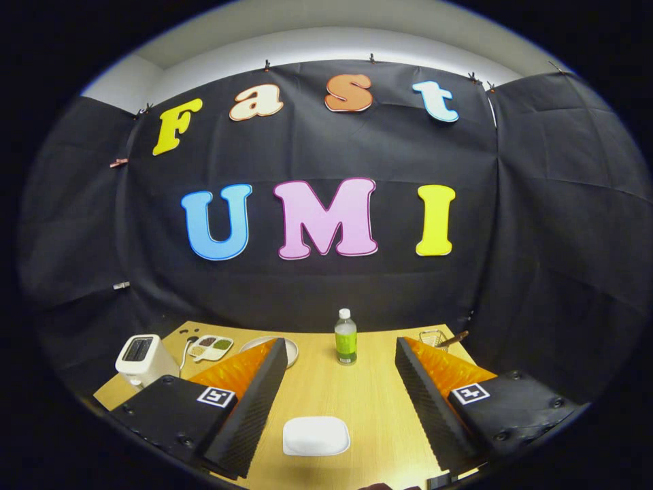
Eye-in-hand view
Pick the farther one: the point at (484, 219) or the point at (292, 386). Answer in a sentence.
Of the point at (484, 219) and the point at (292, 386), the camera is farther from the point at (484, 219).
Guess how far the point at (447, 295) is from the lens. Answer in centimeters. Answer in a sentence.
The distance between the lens and the point at (447, 295) is 84.4 cm.
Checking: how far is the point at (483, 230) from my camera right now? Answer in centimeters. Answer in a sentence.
The camera sees the point at (483, 230) at a depth of 79.4 cm.
